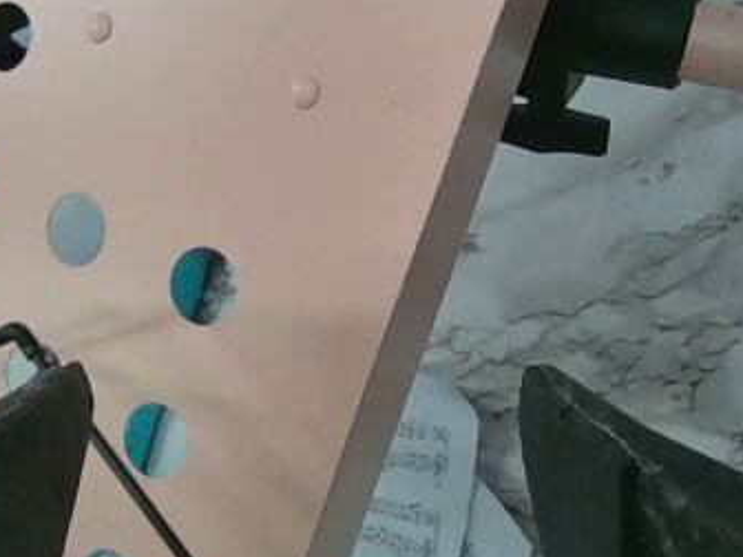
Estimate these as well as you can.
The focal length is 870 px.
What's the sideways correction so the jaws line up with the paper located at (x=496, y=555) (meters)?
The side offset from the fingertips to the paper located at (x=496, y=555) works out to 0.078 meters right.
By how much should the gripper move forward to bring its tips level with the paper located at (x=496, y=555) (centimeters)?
Looking down the gripper's axis, the fingertips are behind the paper located at (x=496, y=555) by 6.9 centimeters.
